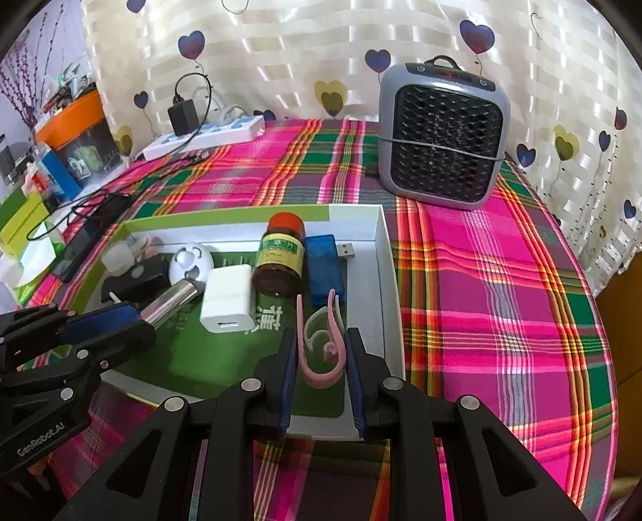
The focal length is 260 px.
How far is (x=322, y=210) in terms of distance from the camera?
0.587ft

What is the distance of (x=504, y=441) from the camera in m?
0.04

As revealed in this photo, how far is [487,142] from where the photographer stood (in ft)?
0.53

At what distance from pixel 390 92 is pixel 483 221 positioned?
14.9cm

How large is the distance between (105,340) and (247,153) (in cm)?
31.4

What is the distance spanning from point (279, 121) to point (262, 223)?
0.35 m

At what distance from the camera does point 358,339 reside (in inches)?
4.12

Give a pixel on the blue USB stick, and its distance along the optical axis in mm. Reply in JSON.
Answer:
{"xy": [323, 267], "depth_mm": 162}

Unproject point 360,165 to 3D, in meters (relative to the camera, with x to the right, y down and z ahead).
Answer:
(0.046, -0.113, 0.284)

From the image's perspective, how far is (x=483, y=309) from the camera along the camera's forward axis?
149 millimetres

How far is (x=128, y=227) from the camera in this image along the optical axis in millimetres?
197

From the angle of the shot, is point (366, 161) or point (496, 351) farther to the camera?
point (366, 161)

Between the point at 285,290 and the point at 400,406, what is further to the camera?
the point at 285,290

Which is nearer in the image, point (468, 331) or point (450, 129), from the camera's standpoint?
point (468, 331)

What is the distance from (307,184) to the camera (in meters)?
0.26

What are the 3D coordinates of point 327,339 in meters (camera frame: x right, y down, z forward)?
(0.003, 0.040, 0.124)

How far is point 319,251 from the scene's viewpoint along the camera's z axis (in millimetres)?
171

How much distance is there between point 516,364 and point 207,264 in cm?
22.2

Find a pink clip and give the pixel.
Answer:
[320, 346]

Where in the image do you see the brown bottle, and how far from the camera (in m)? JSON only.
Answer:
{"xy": [279, 259], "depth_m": 0.149}
